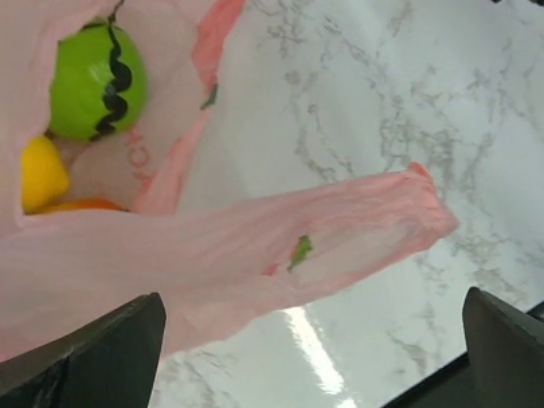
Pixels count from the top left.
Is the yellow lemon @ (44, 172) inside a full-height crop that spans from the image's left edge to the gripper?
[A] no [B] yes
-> [B]
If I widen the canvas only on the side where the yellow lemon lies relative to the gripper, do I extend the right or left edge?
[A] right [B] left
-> [B]
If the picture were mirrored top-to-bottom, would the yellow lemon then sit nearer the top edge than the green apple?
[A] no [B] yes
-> [B]
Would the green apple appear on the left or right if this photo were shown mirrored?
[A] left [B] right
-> [B]
